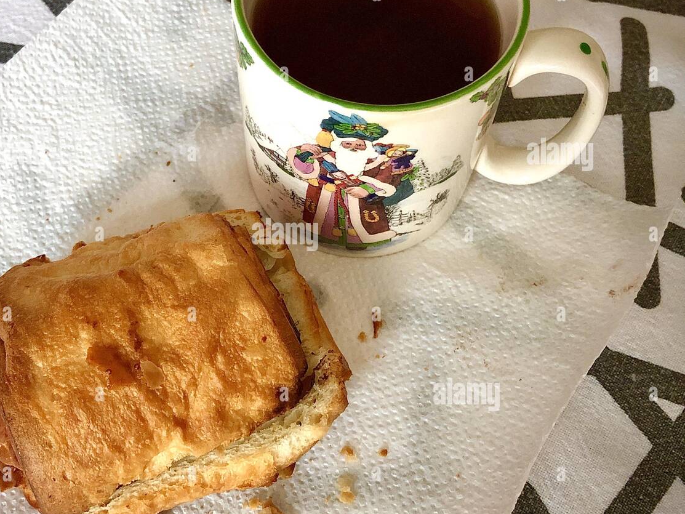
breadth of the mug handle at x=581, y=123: 0.028 m
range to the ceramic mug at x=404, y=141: 0.310 m
